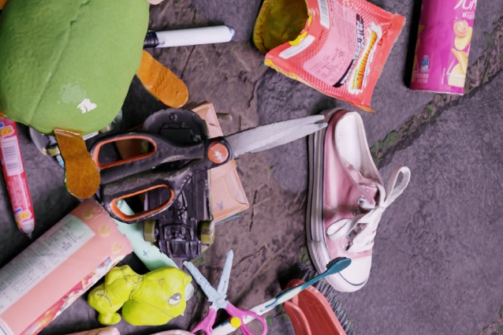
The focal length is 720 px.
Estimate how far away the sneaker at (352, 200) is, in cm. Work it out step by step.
Edges: (355, 111), (352, 292)
True span across the view ~ 22.2 cm
Span in pixels = sqrt((355 - 352)**2 + (292 - 111)**2) = 181 px
Depth = focal length * true span / span in pixels = 720 * 22.2 / 181 = 88.3 cm
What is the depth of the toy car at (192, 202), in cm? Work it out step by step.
Edges: (172, 110), (179, 262)
True span across the view ~ 14.9 cm
Span in pixels = sqrt((179 - 172)**2 + (262 - 110)**2) = 152 px
Depth = focal length * true span / span in pixels = 720 * 14.9 / 152 = 70.6 cm
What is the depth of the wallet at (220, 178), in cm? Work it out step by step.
Edges: (188, 104), (246, 210)
True span across the view ~ 12.6 cm
Span in pixels = sqrt((246 - 188)**2 + (210 - 104)**2) = 121 px
Depth = focal length * true span / span in pixels = 720 * 12.6 / 121 = 75.0 cm
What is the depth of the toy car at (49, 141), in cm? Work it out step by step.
Edges: (29, 137), (121, 121)
True span across the view ~ 8.8 cm
Span in pixels = sqrt((121 - 29)**2 + (137 - 121)**2) = 93 px
Depth = focal length * true span / span in pixels = 720 * 8.8 / 93 = 68.1 cm
